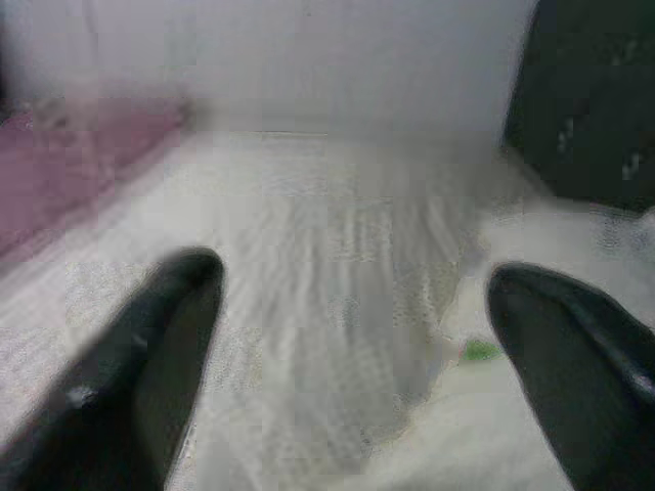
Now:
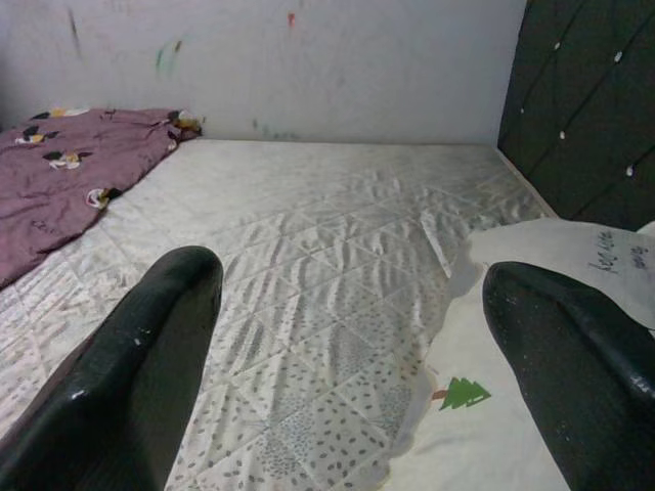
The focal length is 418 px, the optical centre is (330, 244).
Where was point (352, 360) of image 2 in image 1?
[364, 334]
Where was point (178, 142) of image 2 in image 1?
[184, 130]
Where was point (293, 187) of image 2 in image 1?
[301, 177]
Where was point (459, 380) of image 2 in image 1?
[472, 341]
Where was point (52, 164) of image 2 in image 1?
[63, 148]
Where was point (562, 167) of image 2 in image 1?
[562, 163]
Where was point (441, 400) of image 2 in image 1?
[457, 358]
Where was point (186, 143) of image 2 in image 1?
[193, 132]
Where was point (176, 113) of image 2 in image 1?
[185, 103]
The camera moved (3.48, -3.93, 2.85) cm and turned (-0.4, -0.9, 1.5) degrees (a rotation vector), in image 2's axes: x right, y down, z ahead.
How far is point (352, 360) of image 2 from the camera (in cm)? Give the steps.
In image 1: (364, 334)
Lens distortion: small
Without the rotation = (364, 334) rotated by (0.4, 0.9, -1.5) degrees = (373, 330)
Parallax in y = 330 − 360 = -30 px
Pixels from centre = 330 − 244 = 86 px
Depth = (focal length × move down − pixels from centre × move ahead) / parallax = (418 × (-3.93) − 86 × 2.85) / (-30) = (-1642.74 − 245.1) / (-30) = -1887.84 / (-30) = 62.9 cm
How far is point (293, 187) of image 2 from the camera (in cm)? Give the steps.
In image 1: (301, 177)
Lens distortion: small
Without the rotation = (301, 177) rotated by (0.4, 0.9, -1.5) degrees = (306, 175)
Parallax in x = 306 − 293 = 13 px
Pixels from centre = 306 − 330 = -24 px
Depth = (focal length × move right − pixels from centre × move ahead) / parallax = (418 × 3.48 − (-24) × 2.85) / 13 = (1454.64 − (-68.4)) / 13 = 1523.04 / 13 = 117.2 cm
